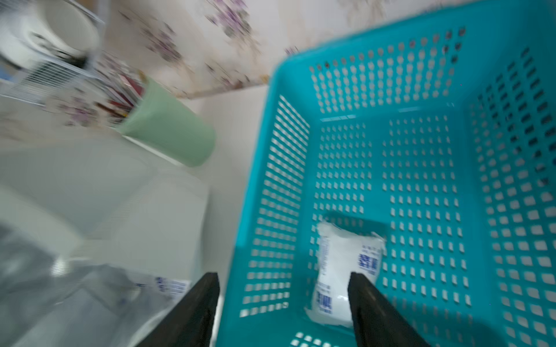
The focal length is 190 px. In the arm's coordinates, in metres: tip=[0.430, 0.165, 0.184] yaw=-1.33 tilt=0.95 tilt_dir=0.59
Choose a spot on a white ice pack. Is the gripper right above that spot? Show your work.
White ice pack: pixel (350, 252)
Going straight down, the gripper lands at: (334, 272)
Error right in the image ≈ 0.019 m
Error up in the image ≈ 0.019 m
Image right, in the arm's axes = (cos(yaw), sin(yaw)) = (cos(-1.33), sin(-1.33)) = (0.238, -0.971)
Image up, in the arm's axes = (-sin(yaw), cos(yaw)) = (0.971, 0.238)
Move = error right * image right + error up * image up = 0.019 * (0.238, -0.971) + 0.019 * (0.971, 0.238) = (0.023, -0.014) m
Target = tip + move = (0.430, 0.165) + (0.023, -0.014) = (0.453, 0.151) m
Distance to move = sqrt(0.023^2 + (-0.014)^2) = 0.027 m
Lined up (within 0.02 m)? 0.027 >= 0.02, so no
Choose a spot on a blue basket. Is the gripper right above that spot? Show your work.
Blue basket: pixel (408, 138)
Going straight down, the gripper lands at: (334, 272)
Error right in the image ≈ 0.106 m
Error up in the image ≈ 0.155 m
Image right, in the arm's axes = (cos(yaw), sin(yaw)) = (cos(-1.33), sin(-1.33)) = (0.238, -0.971)
Image up, in the arm's axes = (-sin(yaw), cos(yaw)) = (0.971, 0.238)
Move = error right * image right + error up * image up = 0.106 * (0.238, -0.971) + 0.155 * (0.971, 0.238) = (0.176, -0.066) m
Target = tip + move = (0.430, 0.165) + (0.176, -0.066) = (0.606, 0.099) m
Distance to move = sqrt(0.176^2 + (-0.066)^2) = 0.188 m
Lined up (within 0.02 m)? 0.188 >= 0.02, so no
